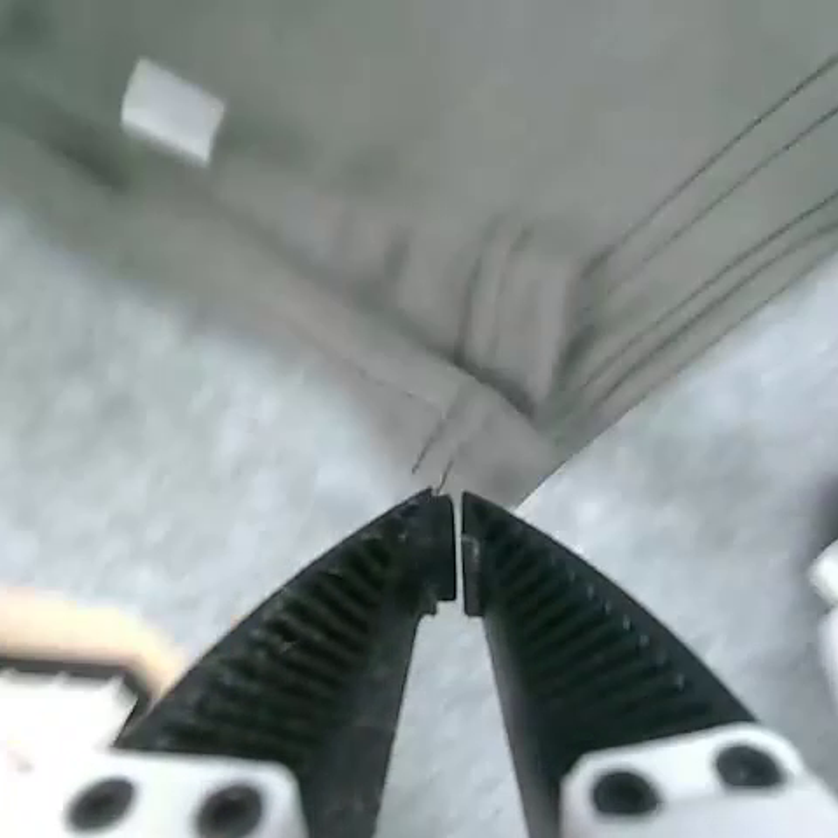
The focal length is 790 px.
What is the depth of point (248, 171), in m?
0.166
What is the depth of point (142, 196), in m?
0.168
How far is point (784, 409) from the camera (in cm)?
18.7
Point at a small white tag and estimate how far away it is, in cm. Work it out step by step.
Position in the image: (171, 103)
Endpoints: (155, 148), (188, 82)
Apparent size = sqrt((188 - 155)^2 + (148 - 82)^2) = 74 px
Physical size ≈ 1.5 cm
Distance = focal length * physical size / apparent size = 790 * 1.5 / 74 = 16.0 cm
